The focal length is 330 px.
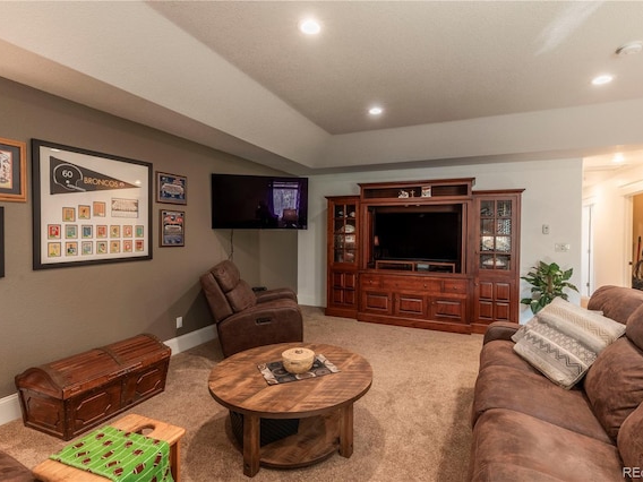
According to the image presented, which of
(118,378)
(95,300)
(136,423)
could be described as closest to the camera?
(136,423)

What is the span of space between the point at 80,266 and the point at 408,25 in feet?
10.0

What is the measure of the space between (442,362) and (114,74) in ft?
12.1

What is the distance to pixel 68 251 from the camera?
2.69 metres

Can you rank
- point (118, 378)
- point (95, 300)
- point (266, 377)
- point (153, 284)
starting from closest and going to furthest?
point (266, 377) < point (118, 378) < point (95, 300) < point (153, 284)

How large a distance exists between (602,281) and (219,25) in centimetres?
753

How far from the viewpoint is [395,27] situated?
2.24 metres

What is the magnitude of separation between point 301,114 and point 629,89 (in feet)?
10.8

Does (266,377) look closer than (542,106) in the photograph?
Yes

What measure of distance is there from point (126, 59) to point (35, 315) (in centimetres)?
192

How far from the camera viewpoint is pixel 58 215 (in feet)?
8.64

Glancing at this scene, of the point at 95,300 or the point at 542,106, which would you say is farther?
the point at 542,106

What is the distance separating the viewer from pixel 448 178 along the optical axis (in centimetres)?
496

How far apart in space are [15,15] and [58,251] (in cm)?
156

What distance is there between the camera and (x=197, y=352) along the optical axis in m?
3.66

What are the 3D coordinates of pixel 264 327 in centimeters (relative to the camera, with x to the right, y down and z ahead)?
(-55, 85, 328)

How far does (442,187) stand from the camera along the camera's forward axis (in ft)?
15.4

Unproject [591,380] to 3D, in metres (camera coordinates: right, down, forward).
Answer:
(1.43, 0.74, 1.71)

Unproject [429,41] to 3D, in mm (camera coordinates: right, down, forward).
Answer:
(783, -1437, 2372)

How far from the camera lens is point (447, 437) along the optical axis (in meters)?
2.10

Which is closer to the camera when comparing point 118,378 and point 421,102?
point 118,378

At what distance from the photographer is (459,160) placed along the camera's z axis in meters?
4.53

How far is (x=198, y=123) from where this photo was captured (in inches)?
124
